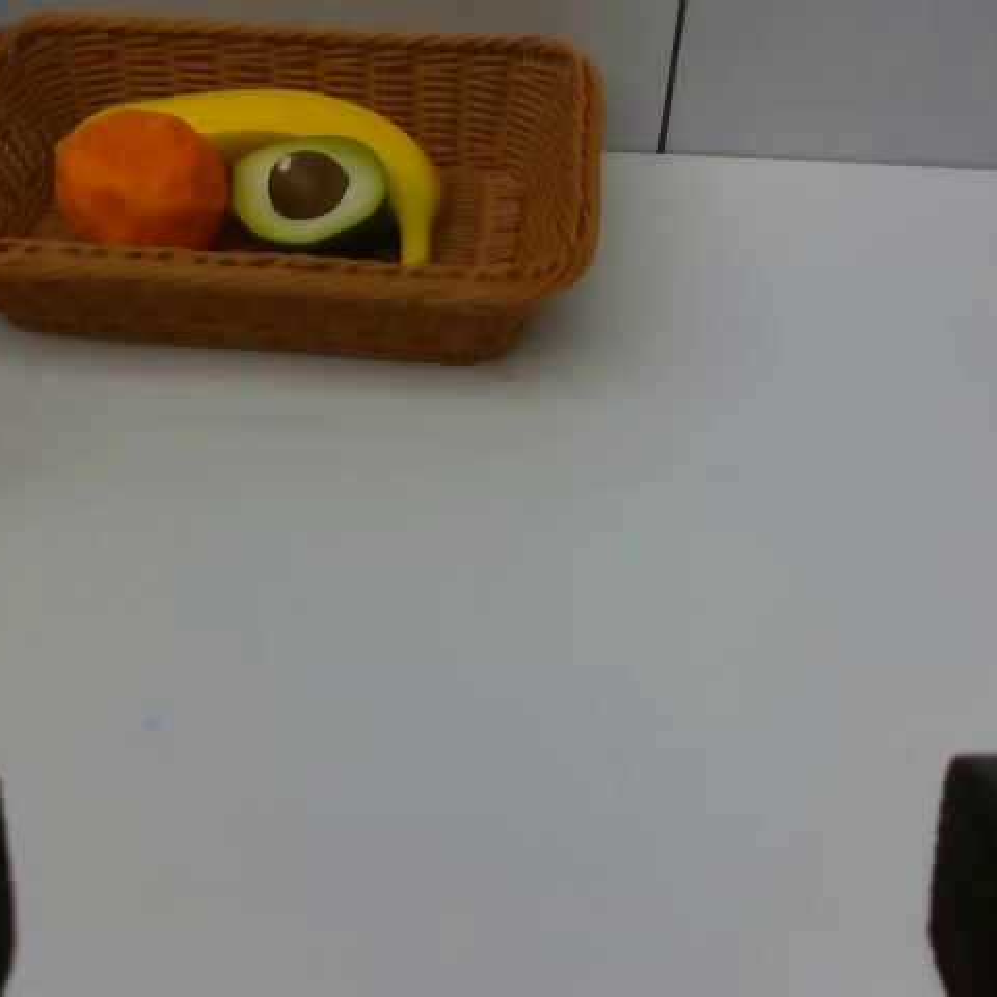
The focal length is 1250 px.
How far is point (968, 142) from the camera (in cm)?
66.1
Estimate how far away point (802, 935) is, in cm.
38.4
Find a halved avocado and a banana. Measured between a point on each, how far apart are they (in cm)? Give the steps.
Halved avocado: pixel (308, 196), depth ~ 55.6 cm
Banana: pixel (239, 123), depth ~ 60.1 cm
Difference in the image plane ~ 5.9 cm
Depth difference = 60.1 - 55.6 = 4.5 cm
Total distance = sqrt(difference in the image plane**2 + depth difference**2) = sqrt(5.9**2 + 4.5**2) = 7.4 cm
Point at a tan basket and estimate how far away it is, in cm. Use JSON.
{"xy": [503, 113], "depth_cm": 63.4}
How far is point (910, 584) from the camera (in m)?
0.477
